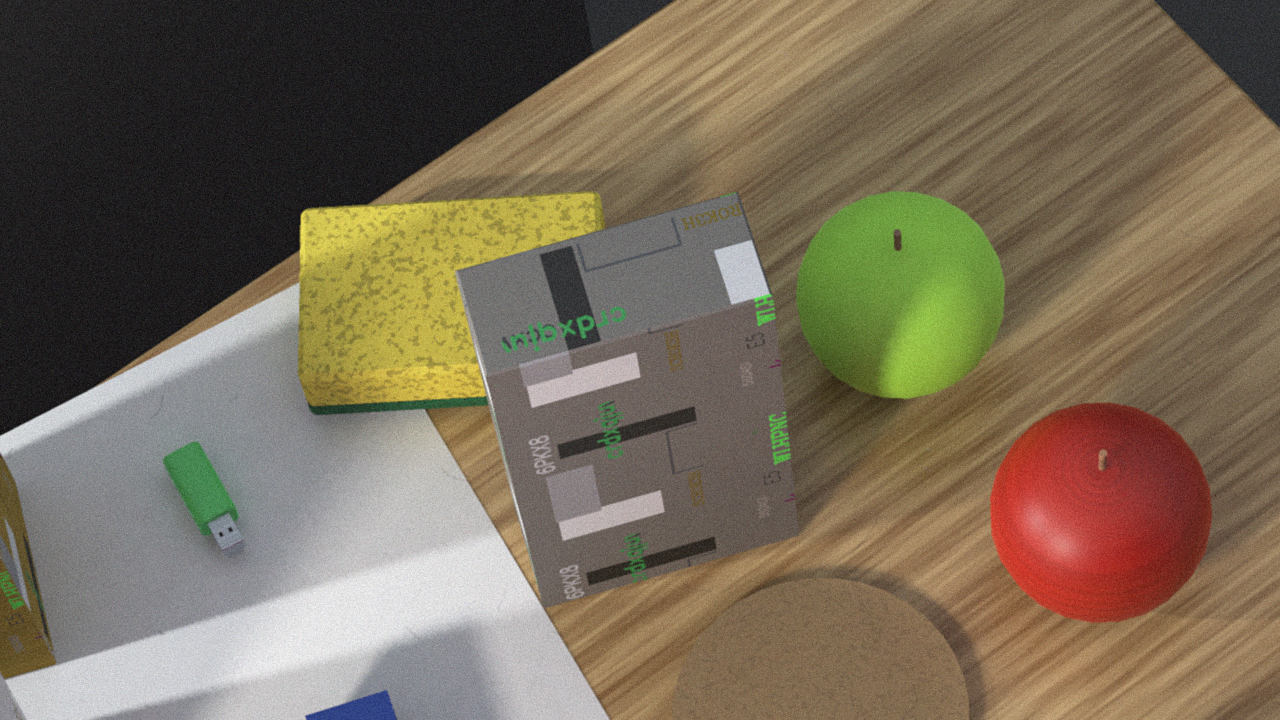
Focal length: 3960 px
ok so the box near <636, 397> and the spot at <422, 160>, which one is further away from the camera in this shot

spot at <422, 160>

ok so the plug near <205, 496> and the spot at <554, 62>, which one is further away from the camera in this shot

spot at <554, 62>

Distance of the sponge near <408, 294> from the lens? [m] Just the number.

1.35

Give me the range from the camera to the spot at <862, 220>. [m] Just the number.

1.31

How far is the spot at <634, 520> from where the picture was taken? [m] Just the number.

1.28

What's the camera depth reading for the spot at <948, 717>? [m] Just the number.

1.28

